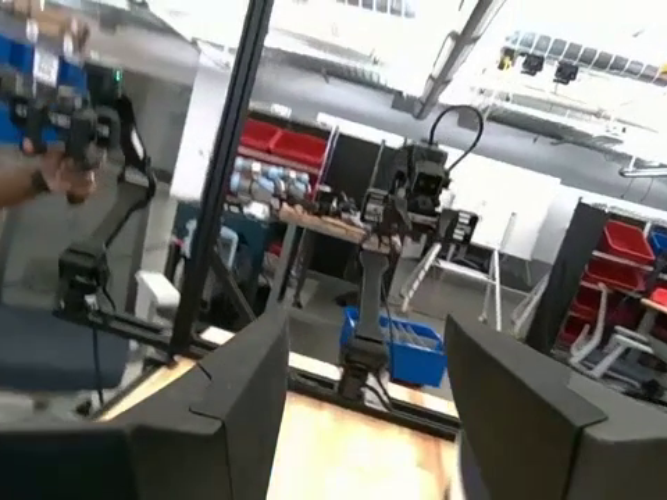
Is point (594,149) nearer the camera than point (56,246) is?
no
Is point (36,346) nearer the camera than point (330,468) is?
no
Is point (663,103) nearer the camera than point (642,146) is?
yes
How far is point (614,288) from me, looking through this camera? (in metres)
approx. 4.38 m
